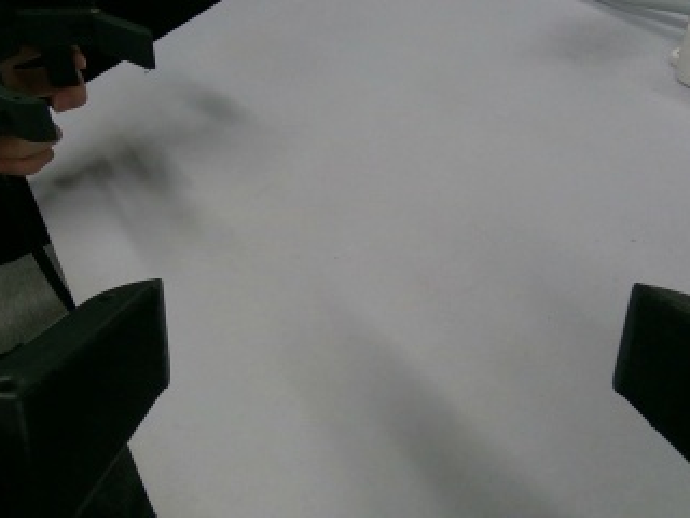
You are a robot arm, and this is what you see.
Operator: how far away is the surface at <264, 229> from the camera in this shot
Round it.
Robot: 28 centimetres
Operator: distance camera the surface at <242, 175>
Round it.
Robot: 31 centimetres
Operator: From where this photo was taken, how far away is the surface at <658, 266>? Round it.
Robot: 19 centimetres
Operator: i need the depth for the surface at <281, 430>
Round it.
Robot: 20 centimetres
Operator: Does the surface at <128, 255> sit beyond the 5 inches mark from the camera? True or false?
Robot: true
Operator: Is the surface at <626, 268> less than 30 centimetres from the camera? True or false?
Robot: true
